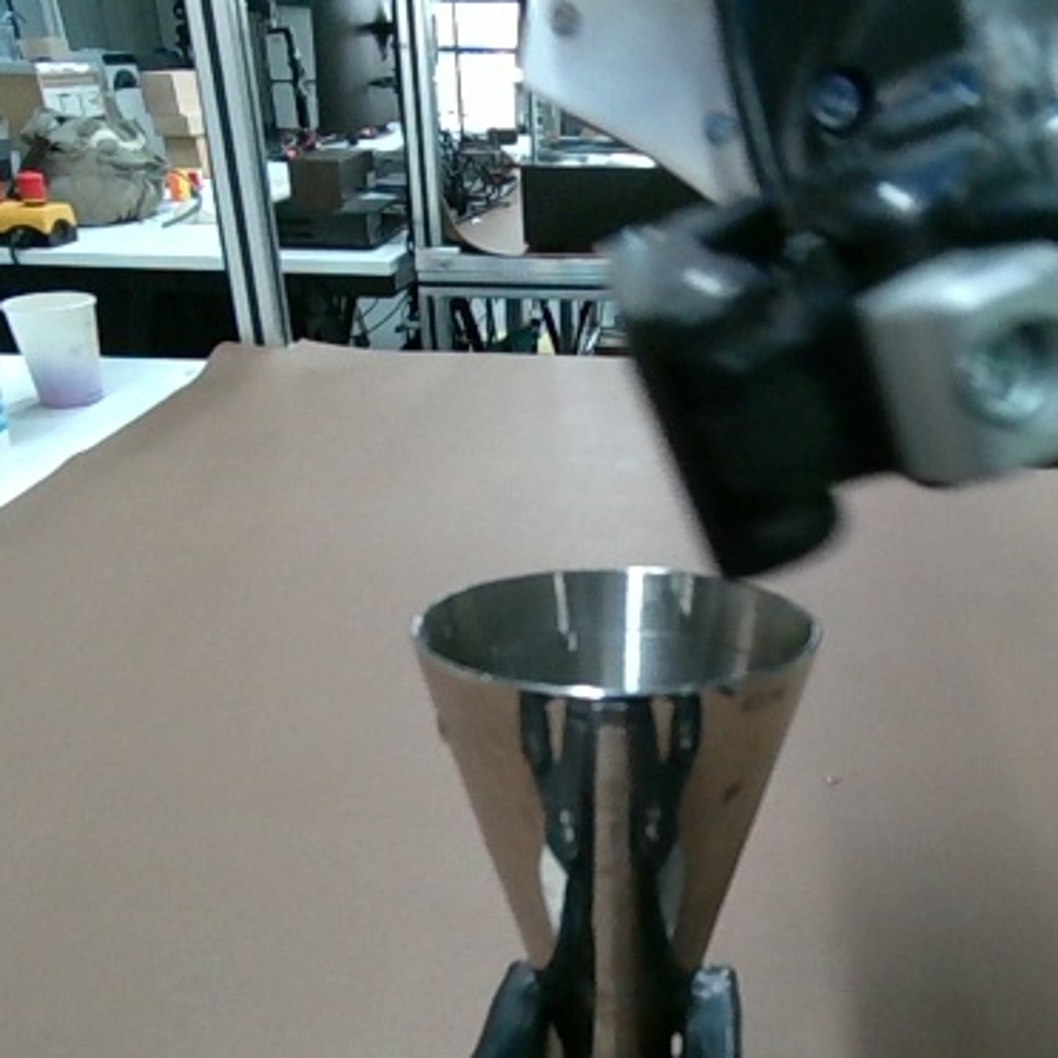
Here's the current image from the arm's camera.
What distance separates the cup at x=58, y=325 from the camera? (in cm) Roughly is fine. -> Estimated at 95 centimetres.
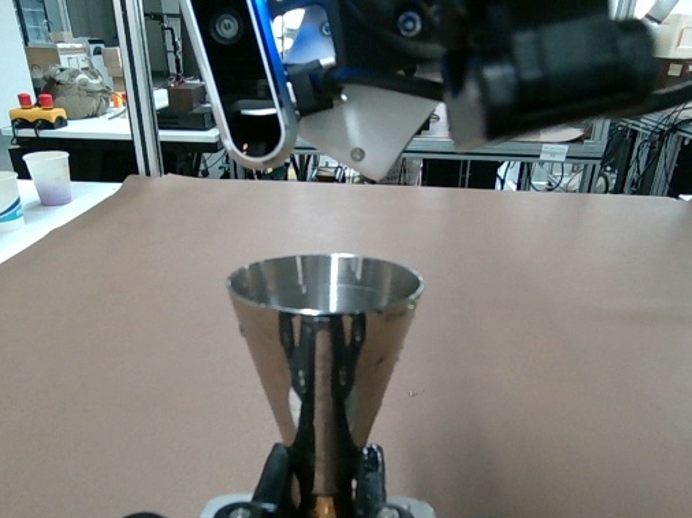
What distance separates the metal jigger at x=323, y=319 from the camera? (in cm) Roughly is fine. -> Estimated at 11 centimetres.
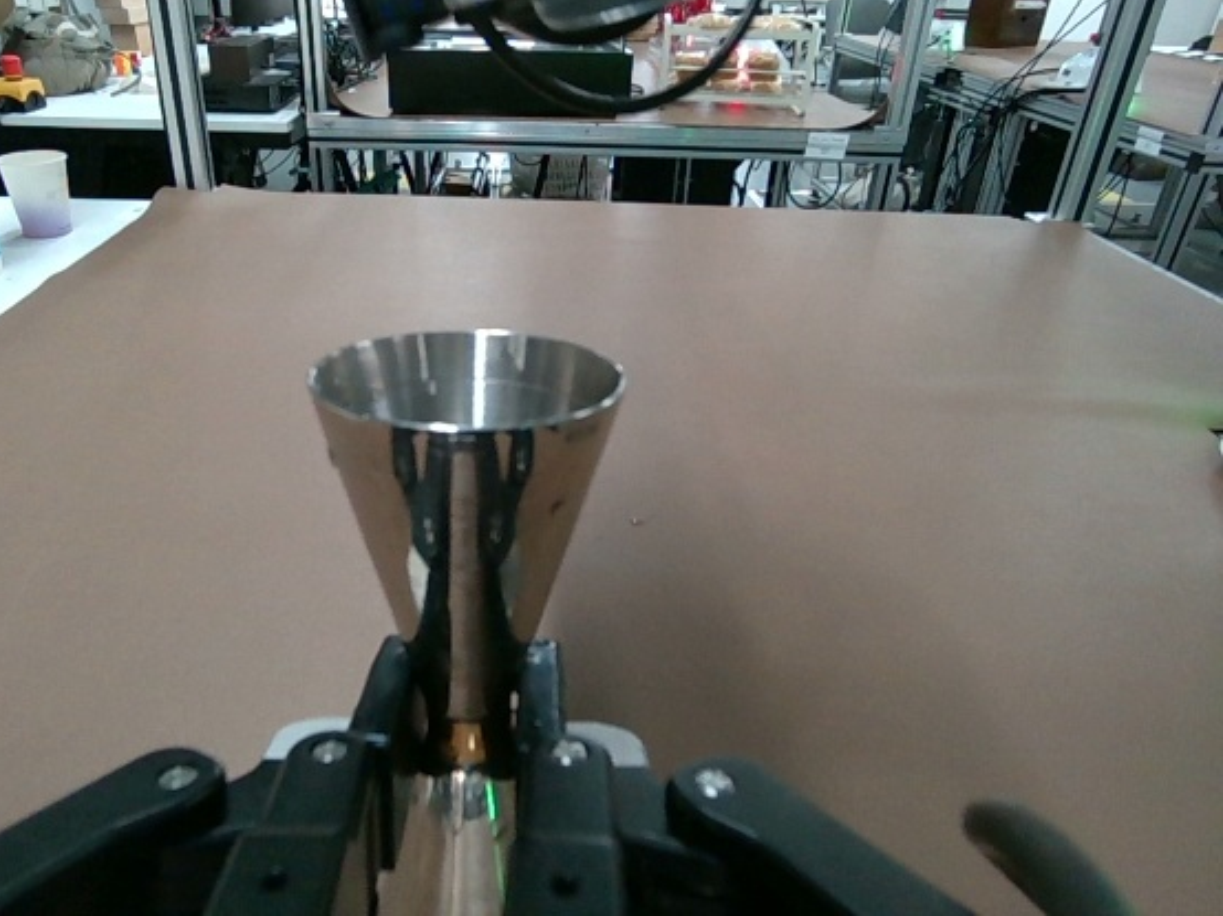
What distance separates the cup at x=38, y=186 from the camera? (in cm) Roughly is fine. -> Estimated at 97 centimetres.
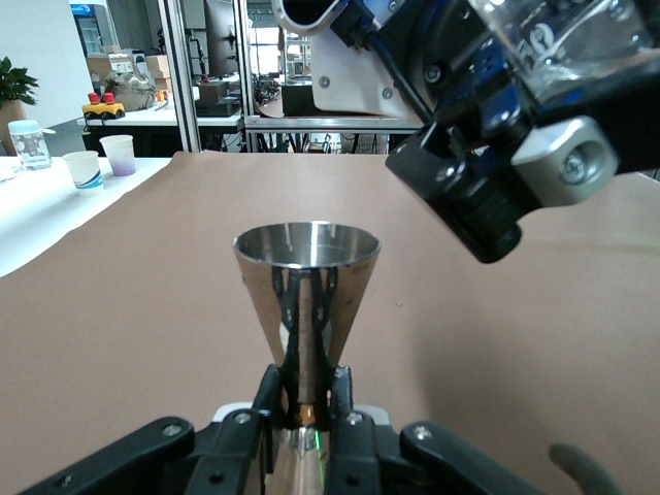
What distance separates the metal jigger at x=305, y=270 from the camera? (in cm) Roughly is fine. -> Estimated at 11 centimetres.
